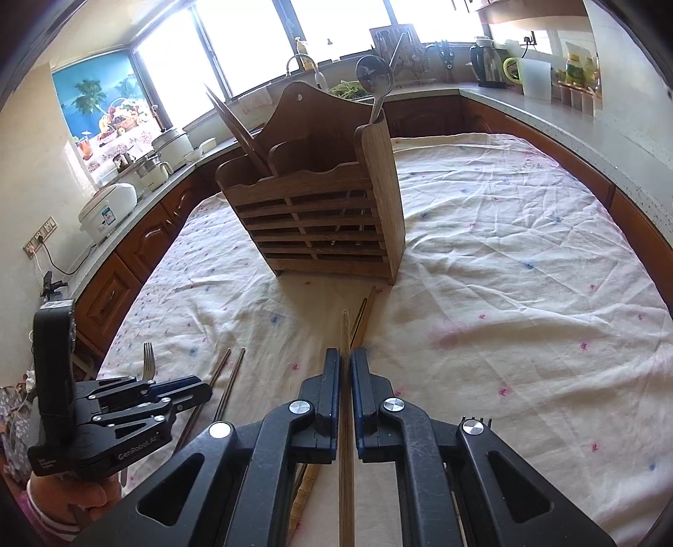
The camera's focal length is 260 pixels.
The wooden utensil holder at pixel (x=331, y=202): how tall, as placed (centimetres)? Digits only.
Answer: 16.4
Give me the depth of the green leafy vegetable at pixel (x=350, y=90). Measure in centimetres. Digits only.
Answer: 108.7
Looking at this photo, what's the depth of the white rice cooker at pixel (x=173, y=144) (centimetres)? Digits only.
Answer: 126.0
